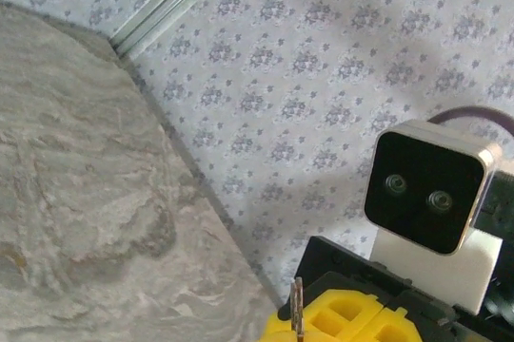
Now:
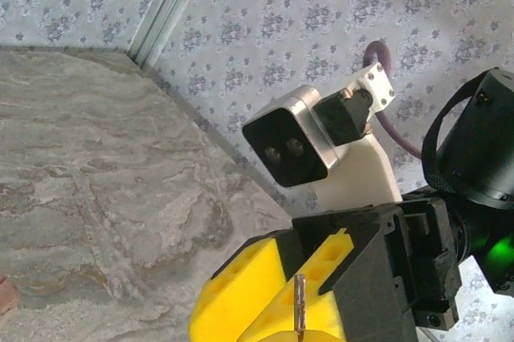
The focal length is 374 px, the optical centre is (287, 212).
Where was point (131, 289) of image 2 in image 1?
[52, 280]
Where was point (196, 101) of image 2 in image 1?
[168, 106]
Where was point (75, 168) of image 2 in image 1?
[23, 139]
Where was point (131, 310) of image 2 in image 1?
[45, 303]
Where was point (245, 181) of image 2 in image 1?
[197, 197]
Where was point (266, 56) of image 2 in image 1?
[248, 83]
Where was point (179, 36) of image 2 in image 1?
[168, 40]
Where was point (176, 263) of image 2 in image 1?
[108, 263]
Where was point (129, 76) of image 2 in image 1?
[106, 63]
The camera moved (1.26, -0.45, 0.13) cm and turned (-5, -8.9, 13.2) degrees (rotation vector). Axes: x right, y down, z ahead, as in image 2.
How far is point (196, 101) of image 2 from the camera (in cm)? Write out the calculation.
In image 1: (168, 106)
Lens distortion: small
Corrected for the turn = (168, 106) rotated by (5, 8.9, -13.2) degrees = (203, 99)
Shift in x = 203 − 196 = 7 px, too small to triangulate
Estimated depth ≈ 73.5 cm
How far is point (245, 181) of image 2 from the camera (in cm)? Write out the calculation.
In image 1: (197, 197)
Lens distortion: small
Corrected for the turn = (197, 197) rotated by (5, 8.9, -13.2) degrees = (251, 179)
Shift in x = 251 − 245 = 6 px, too small to triangulate
Estimated depth ≈ 72.8 cm
